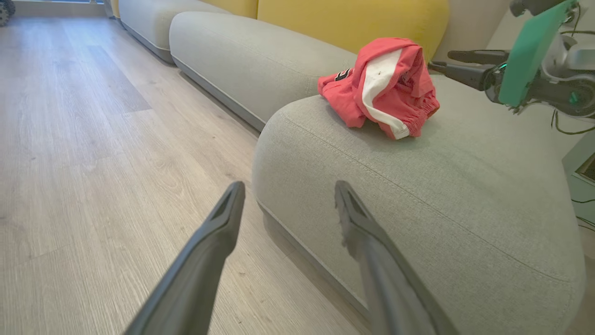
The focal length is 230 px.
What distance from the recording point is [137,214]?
58.8 cm

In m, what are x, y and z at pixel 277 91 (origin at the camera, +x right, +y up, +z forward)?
(-0.061, 0.233, 0.773)

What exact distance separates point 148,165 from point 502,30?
1.586 meters

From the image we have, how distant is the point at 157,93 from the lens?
117.0 cm

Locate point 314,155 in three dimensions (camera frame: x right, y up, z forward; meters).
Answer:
(0.033, 0.008, 0.399)

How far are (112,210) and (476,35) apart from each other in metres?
1.560

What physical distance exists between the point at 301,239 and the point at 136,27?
2.106 metres

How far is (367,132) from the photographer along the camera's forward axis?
40.0cm

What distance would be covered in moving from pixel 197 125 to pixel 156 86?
484 mm

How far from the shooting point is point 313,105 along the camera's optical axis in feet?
1.564

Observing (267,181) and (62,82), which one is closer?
(267,181)

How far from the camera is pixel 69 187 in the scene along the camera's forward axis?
24.01 inches

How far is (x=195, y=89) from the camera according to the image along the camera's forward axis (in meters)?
1.295

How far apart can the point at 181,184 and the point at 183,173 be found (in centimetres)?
5.4

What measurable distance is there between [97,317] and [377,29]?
133.1 cm

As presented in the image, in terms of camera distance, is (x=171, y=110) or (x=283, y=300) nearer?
(x=283, y=300)

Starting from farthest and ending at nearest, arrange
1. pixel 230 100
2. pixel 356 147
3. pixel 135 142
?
1. pixel 230 100
2. pixel 135 142
3. pixel 356 147

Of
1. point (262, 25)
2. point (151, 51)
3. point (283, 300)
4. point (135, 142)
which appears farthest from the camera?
point (151, 51)

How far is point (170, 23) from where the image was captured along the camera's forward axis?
136.8 cm

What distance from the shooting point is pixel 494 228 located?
0.276 metres

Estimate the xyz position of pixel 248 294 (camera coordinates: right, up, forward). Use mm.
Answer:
(-102, -292, 485)

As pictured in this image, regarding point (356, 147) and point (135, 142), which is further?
point (135, 142)

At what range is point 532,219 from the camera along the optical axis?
11.16 inches
